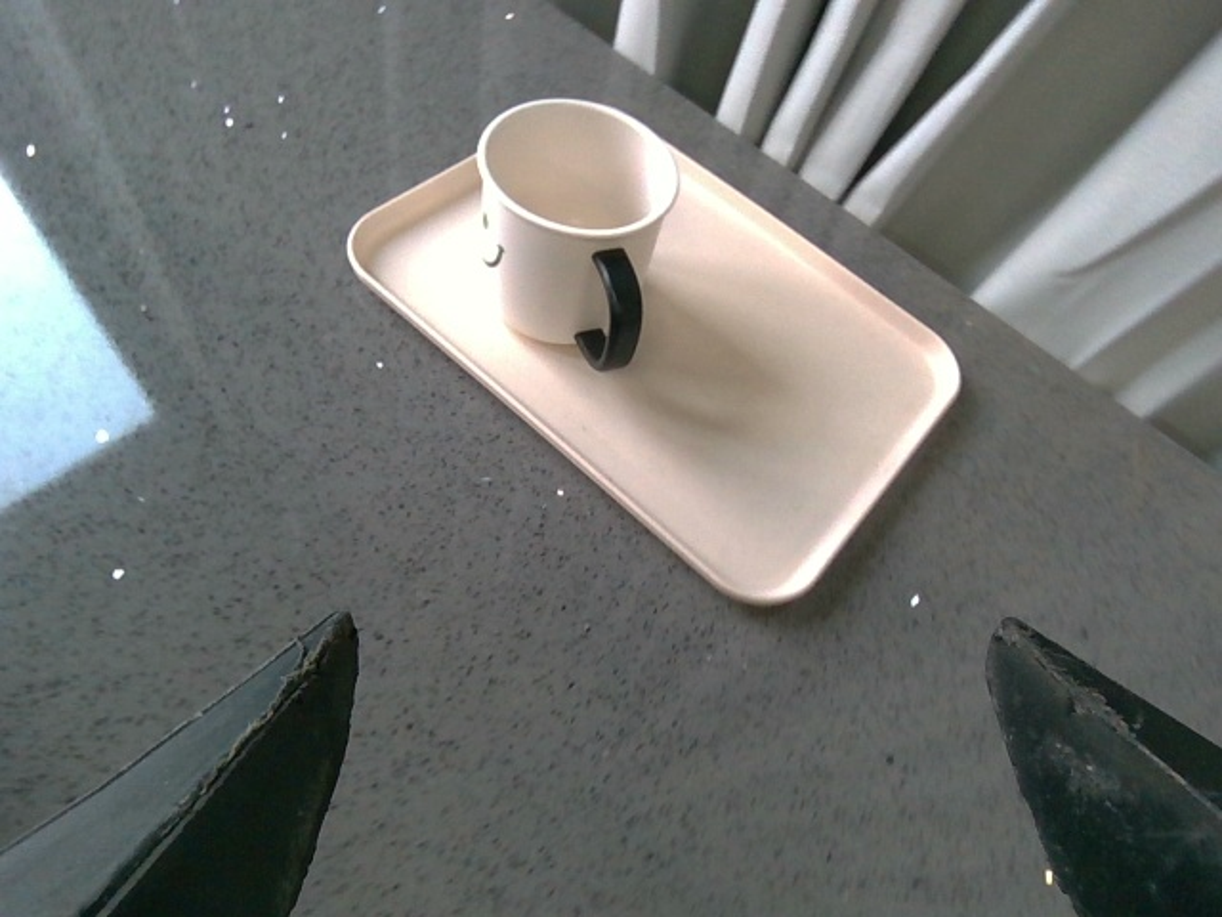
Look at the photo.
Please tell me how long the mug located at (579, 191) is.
10.5 cm.
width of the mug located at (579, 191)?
7.2 cm.
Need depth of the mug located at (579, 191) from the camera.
35.4 cm.
